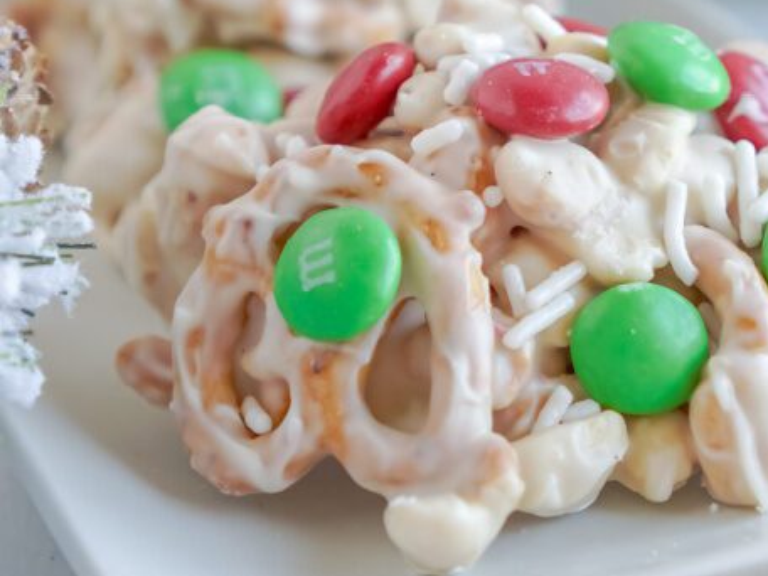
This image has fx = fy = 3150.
[request] distance the white chocolate pretzel cluster seen at column 521, row 288 and the white sprinkle seen at column 677, row 233
Tell me briefly.
[reply] Somewhere around 0.016 metres.
[request] Is the separation between the white chocolate pretzel cluster seen at column 521, row 288 and the camera under 0.1 metres?
[reply] Nope
[request] The white sprinkle seen at column 677, row 233 — depth? Tell me briefly.
[reply] 0.291 metres, roughly.
